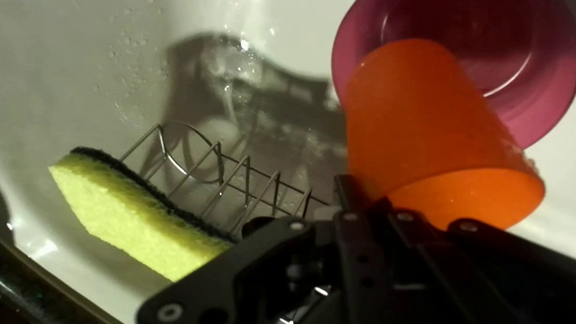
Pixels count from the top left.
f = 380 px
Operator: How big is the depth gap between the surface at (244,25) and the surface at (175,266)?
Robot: 6.8 cm
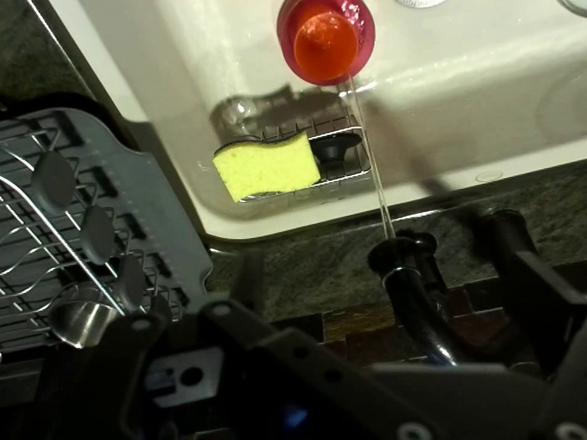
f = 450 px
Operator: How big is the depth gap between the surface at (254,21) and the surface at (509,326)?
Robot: 25.7 cm
